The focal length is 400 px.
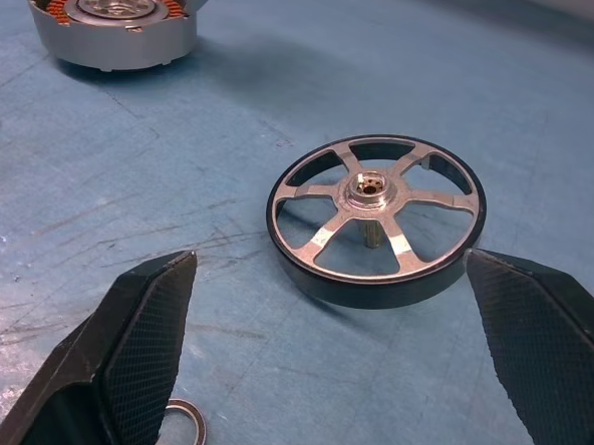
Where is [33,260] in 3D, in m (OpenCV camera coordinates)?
(-0.104, 0.015, 0.153)

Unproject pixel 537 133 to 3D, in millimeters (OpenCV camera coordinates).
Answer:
(157, -58, 259)

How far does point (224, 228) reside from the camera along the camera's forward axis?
177 millimetres

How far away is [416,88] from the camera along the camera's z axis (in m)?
0.276

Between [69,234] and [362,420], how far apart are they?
0.447 feet

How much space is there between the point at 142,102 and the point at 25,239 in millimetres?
104

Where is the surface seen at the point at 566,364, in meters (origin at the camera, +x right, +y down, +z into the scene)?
(0.046, 0.024, 0.068)

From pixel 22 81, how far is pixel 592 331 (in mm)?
280

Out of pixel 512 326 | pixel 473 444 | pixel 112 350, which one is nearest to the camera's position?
pixel 112 350

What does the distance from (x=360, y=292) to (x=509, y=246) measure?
3.84 inches

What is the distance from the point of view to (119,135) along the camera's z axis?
20.6 centimetres

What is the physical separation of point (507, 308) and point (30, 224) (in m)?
0.177

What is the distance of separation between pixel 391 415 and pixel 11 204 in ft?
0.578

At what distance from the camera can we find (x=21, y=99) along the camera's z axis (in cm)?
21.3

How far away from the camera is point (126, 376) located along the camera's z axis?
0.208ft

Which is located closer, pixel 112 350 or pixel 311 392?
pixel 112 350

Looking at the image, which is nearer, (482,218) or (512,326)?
(512,326)

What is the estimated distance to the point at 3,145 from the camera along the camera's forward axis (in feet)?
0.619

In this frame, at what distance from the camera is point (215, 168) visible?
0.201 metres

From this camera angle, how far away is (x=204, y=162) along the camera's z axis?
20.2cm

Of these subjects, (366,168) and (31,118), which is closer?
(366,168)

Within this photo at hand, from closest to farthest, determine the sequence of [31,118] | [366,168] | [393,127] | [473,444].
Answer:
1. [473,444]
2. [366,168]
3. [31,118]
4. [393,127]

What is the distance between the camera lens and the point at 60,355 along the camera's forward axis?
5.9cm
